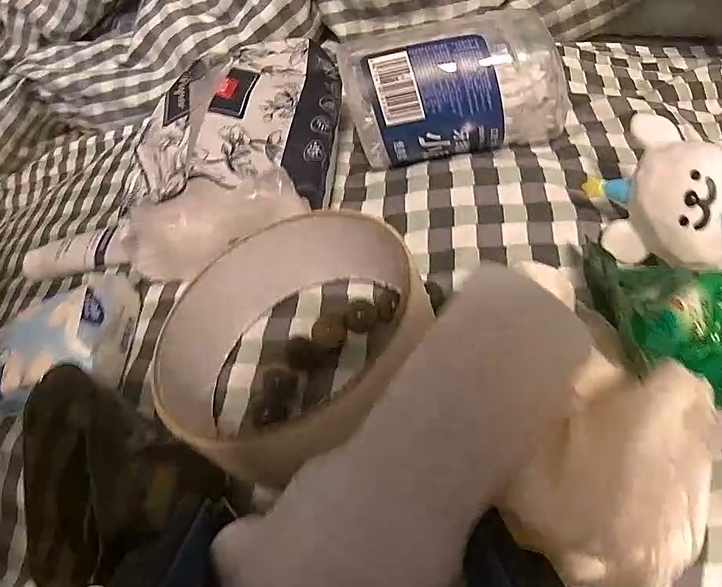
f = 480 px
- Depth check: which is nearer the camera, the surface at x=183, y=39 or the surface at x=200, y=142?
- The surface at x=200, y=142
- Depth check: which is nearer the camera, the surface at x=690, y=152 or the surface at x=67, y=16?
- The surface at x=690, y=152
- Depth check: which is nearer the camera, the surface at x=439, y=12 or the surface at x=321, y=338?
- The surface at x=321, y=338
